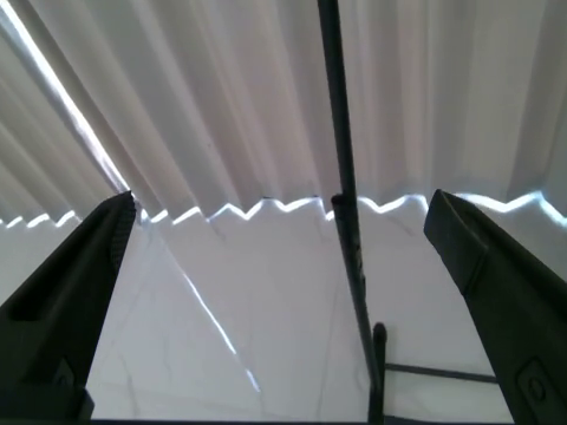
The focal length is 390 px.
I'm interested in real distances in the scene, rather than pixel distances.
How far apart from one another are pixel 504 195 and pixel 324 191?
600mm

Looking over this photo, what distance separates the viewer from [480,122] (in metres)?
1.191

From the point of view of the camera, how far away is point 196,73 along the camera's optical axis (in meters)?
1.140

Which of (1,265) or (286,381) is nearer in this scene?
(286,381)

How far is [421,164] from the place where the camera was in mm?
1349

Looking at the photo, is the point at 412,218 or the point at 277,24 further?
the point at 412,218

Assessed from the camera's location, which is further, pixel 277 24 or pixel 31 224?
pixel 31 224

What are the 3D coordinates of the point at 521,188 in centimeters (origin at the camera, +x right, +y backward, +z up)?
(79.1, -135.0, 8.1)

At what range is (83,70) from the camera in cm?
114.1

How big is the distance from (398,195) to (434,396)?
0.696m

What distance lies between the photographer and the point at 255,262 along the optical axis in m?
1.449

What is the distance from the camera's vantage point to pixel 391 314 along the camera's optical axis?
4.048 ft

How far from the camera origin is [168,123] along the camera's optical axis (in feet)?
4.169

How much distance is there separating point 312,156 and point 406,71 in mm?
391

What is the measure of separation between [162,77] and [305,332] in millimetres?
920

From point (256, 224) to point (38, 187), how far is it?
995mm

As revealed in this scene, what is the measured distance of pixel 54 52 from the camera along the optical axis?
111.6cm

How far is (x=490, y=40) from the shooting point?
0.997 metres

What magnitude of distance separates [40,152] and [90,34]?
2.049ft

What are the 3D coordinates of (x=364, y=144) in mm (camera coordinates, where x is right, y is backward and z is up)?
(261, -1292, 224)

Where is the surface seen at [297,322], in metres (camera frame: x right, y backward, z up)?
(0.040, -1.267, -0.362)
